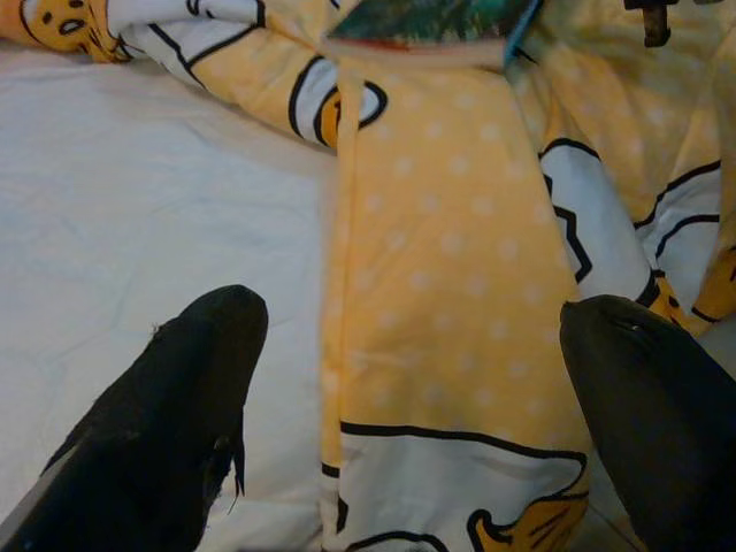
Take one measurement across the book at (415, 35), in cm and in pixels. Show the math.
Real size ≈ 14.2 cm
Edges: (324, 35), (523, 35)
Size in pixels = 523 − 324 = 199 px
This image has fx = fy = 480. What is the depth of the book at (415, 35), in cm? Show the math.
Depth = focal length × real size ÷ size in pixels = 480 × 14.2 ÷ 199 = 34.3 cm
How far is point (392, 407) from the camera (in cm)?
28.3
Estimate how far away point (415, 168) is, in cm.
28.5
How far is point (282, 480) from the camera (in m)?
0.29
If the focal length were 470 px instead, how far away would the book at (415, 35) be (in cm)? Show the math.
Depth = focal length × real size ÷ size in pixels = 470 × 14.2 ÷ 199 = 33.5 cm
